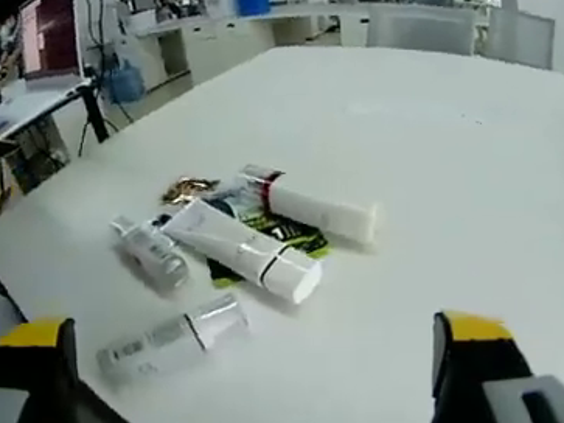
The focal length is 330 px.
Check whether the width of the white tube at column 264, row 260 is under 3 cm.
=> No
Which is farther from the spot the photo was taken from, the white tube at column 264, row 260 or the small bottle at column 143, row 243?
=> small bottle
